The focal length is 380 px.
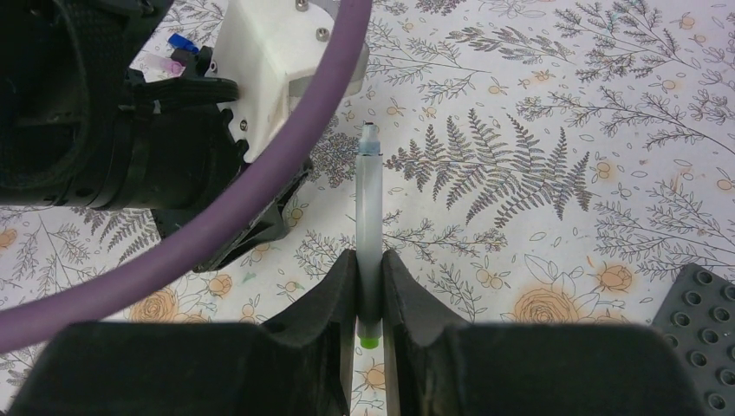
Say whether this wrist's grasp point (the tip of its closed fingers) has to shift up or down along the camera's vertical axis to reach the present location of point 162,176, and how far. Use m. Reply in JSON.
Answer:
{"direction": "up", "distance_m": 0.035}

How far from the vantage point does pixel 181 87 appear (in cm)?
17.1

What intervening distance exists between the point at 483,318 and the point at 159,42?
0.421 m

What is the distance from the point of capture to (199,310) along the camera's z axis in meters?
0.285

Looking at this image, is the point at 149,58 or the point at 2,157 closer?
the point at 2,157

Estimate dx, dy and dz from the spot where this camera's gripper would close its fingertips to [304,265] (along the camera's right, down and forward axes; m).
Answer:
(-0.050, 0.022, 0.137)

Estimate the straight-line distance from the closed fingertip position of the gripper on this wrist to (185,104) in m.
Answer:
0.114

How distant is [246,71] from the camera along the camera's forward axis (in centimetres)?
16.4

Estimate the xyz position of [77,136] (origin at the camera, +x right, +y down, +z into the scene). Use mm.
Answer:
(-102, -26, 129)

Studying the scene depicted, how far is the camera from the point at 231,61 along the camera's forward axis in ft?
0.565

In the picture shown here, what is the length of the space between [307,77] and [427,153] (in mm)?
169

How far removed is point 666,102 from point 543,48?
104mm

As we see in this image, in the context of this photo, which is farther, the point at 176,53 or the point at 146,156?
the point at 176,53

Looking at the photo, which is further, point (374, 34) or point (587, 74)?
point (374, 34)

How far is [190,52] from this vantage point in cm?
36.9

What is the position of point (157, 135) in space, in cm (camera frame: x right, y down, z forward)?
(-9.4, -3.4, 16.4)

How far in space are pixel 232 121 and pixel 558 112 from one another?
0.827 feet

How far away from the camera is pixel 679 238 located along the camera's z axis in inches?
9.98

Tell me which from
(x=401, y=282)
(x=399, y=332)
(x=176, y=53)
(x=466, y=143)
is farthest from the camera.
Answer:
(x=176, y=53)

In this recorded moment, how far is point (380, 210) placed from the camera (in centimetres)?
12.9

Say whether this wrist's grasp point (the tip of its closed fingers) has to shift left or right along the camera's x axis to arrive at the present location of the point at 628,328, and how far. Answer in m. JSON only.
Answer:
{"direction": "right", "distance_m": 0.024}

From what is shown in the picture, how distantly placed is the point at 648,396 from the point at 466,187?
267 millimetres

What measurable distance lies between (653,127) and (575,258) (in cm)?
12.5

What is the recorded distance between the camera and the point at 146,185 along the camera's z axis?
16.6cm

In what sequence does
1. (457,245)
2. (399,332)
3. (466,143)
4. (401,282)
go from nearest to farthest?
(399,332)
(401,282)
(457,245)
(466,143)

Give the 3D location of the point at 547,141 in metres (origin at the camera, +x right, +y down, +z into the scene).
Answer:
(0.139, -0.055, 0.293)

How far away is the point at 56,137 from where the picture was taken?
130mm
